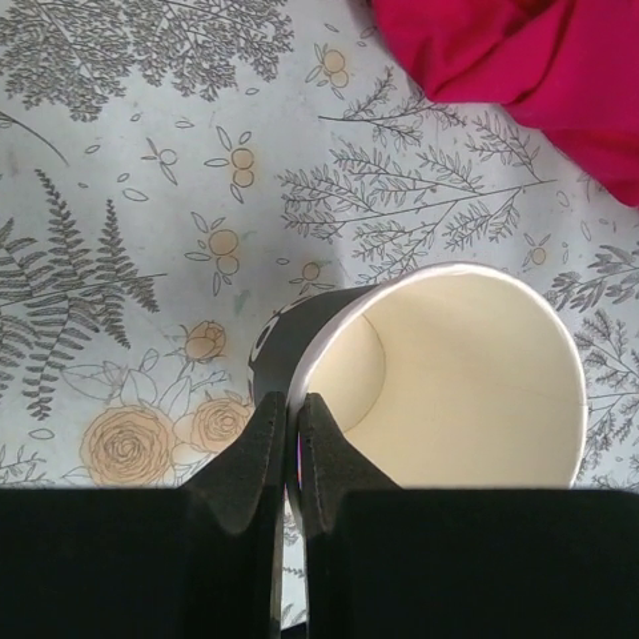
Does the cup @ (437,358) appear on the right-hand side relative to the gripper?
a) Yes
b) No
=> a) Yes
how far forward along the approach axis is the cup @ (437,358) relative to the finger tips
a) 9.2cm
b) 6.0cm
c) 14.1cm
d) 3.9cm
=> d) 3.9cm
